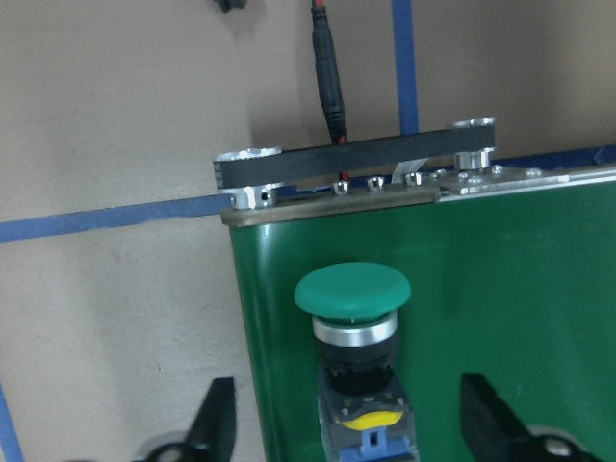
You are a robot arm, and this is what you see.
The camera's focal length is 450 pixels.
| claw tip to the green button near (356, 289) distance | 37 millimetres. |
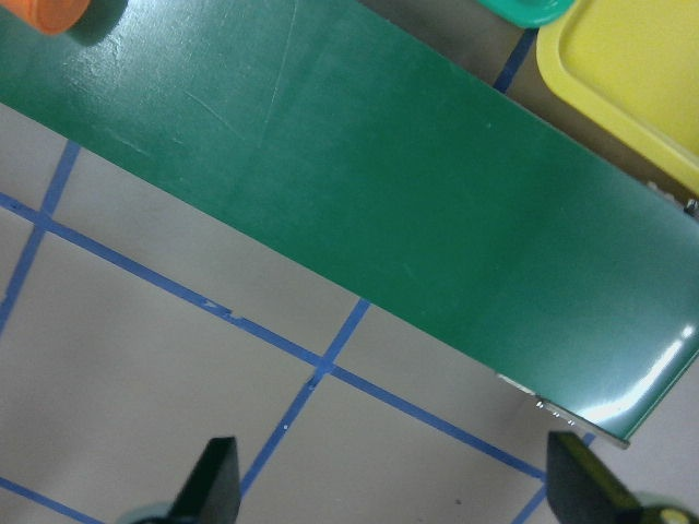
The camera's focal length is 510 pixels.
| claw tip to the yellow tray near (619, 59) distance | 325 millimetres. |
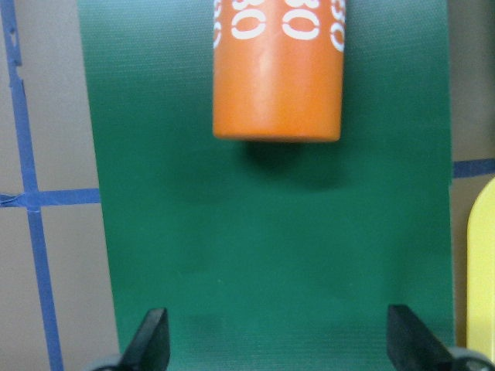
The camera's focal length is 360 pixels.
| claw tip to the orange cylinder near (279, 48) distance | 111 millimetres. |
